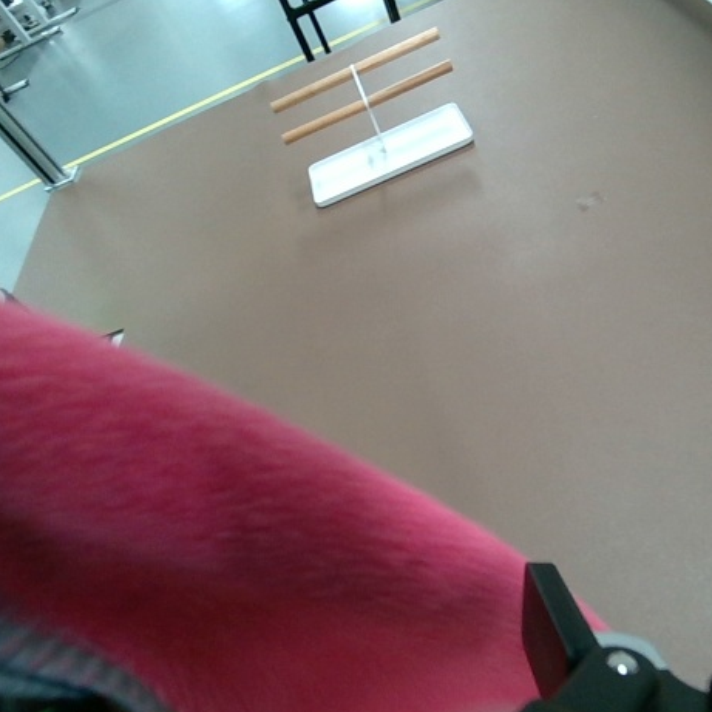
Can you tell me the distance from the gripper's fingers to the cloth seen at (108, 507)?
Approximately 6.7 centimetres.
